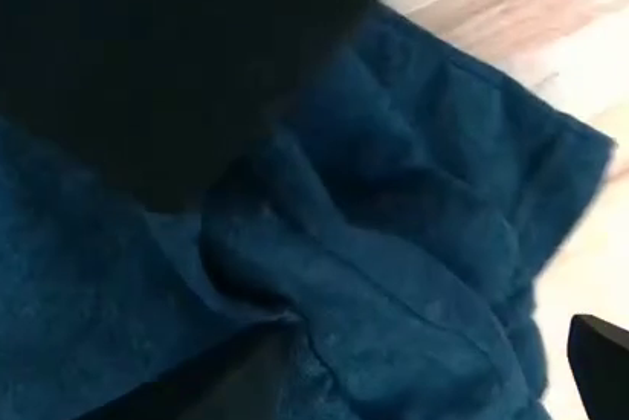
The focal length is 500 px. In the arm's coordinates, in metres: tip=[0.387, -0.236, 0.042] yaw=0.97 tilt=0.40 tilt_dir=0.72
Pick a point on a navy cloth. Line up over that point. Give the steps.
Navy cloth: at (370, 240)
Where the gripper would land: (421, 332)
Error right in the picture ≈ -0.014 m
Error up in the picture ≈ 0.028 m
Picture right, in the arm's axes = (cos(yaw), sin(yaw)) = (cos(0.97), sin(0.97)) = (0.565, 0.825)
Picture up, in the arm's axes = (-sin(yaw), cos(yaw)) = (-0.825, 0.565)
Move = error right · picture right + error up · picture up = -0.014 · (0.565, 0.825) + 0.028 · (-0.825, 0.565) = (-0.031, 0.004) m
Goal = tip + move = (0.387, -0.236) + (-0.031, 0.004) = (0.356, -0.232) m
Length of the move = √((-0.031)² + 0.004²) = 0.031 m
Already lined up (within 0.02 m)? 0.031 ≥ 0.02, so no
